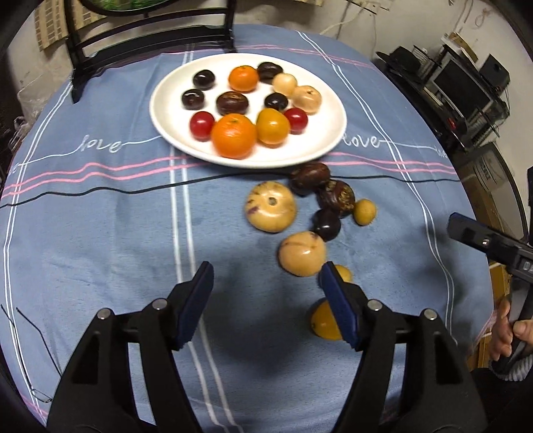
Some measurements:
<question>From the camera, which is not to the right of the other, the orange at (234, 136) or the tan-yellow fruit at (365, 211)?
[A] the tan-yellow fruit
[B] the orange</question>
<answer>B</answer>
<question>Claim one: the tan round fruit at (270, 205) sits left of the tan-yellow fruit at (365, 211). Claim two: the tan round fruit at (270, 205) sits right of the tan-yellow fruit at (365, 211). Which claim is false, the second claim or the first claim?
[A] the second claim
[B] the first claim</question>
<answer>A</answer>
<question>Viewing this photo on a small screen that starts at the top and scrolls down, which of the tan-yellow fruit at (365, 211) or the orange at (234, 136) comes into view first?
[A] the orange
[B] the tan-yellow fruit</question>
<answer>A</answer>
